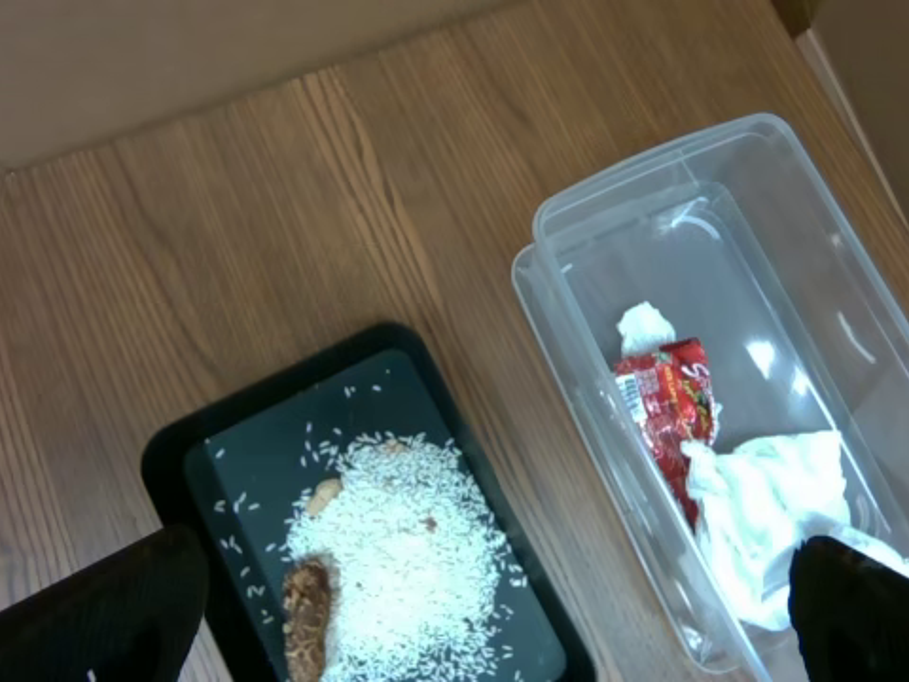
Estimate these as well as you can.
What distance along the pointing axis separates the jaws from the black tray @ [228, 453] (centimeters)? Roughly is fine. 26 centimeters
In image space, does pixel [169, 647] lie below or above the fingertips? below
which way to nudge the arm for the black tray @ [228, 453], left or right left
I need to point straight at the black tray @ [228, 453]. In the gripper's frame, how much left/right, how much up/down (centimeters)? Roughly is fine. 18 centimeters to the left; 17 centimeters down
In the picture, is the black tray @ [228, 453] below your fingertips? no
